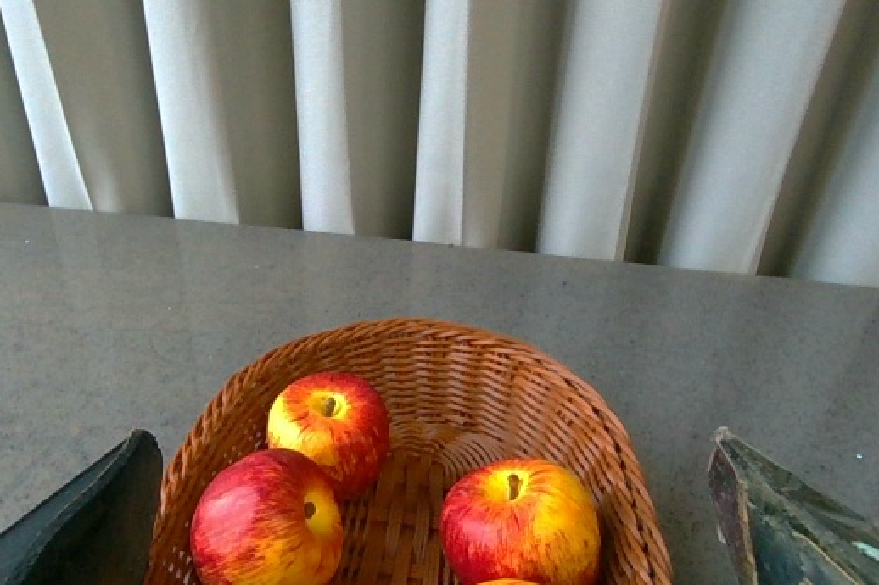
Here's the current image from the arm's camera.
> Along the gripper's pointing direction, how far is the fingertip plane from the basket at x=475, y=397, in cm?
Along where the gripper points, the separation between its tips and the basket at x=475, y=397 is 28 cm.
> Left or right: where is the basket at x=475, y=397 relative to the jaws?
In this image, the basket at x=475, y=397 sits on the gripper's right.
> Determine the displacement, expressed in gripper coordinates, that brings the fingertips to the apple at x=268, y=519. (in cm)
The hand-frame displacement from the fingertips to the apple at x=268, y=519 is 5 cm left, 16 cm down and 13 cm forward.
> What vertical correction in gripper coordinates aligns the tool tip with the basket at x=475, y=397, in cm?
In the gripper frame, the vertical correction needed to align with the basket at x=475, y=397 is 20 cm down.
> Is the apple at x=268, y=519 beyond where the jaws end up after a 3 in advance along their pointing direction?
yes
